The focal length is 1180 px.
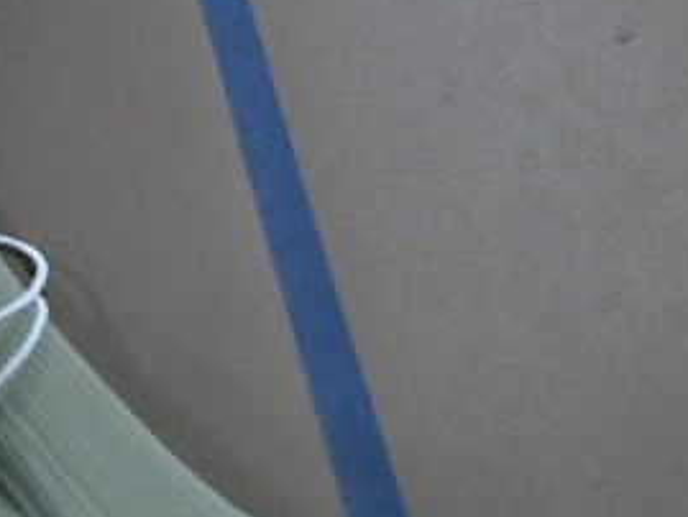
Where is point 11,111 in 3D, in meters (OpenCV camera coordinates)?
(-0.070, -0.031, 0.244)

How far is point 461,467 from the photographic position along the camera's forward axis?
0.673ft

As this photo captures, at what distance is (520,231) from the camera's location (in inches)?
8.86

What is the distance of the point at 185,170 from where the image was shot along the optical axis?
9.24 inches

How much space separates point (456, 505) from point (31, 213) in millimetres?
101

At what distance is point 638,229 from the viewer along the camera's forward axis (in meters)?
0.224

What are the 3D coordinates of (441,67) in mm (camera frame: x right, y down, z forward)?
(19, -38, 242)

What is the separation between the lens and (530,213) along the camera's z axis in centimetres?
22.7

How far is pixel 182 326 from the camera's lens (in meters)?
0.219

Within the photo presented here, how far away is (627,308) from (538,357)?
0.019m

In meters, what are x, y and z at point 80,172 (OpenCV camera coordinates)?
(-0.053, -0.017, 0.236)

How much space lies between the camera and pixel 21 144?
9.43 inches

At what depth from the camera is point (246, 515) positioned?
0.197 meters

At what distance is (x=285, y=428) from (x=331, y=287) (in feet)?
0.094

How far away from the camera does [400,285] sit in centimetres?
22.1

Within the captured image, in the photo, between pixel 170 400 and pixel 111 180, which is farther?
pixel 111 180

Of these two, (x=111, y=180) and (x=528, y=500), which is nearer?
(x=528, y=500)

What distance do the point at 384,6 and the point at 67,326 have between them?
0.094 metres

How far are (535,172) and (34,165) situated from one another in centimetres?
10.0

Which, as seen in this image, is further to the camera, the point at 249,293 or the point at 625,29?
the point at 625,29

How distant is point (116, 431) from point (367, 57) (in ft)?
0.303
